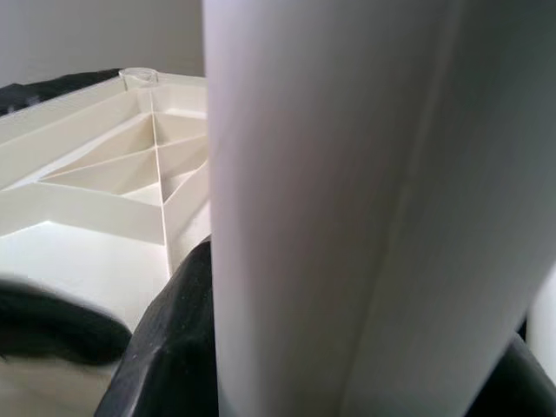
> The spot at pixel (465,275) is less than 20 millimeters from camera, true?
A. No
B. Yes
A
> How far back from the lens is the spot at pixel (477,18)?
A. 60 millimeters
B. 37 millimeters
B
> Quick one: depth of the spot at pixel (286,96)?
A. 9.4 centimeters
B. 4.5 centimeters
B
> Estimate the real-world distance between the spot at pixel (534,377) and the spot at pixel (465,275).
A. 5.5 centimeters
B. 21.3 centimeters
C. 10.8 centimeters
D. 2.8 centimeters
D
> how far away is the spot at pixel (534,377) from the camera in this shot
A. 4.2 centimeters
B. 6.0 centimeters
B
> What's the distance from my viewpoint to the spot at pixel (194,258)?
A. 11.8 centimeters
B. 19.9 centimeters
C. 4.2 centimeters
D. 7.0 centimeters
D
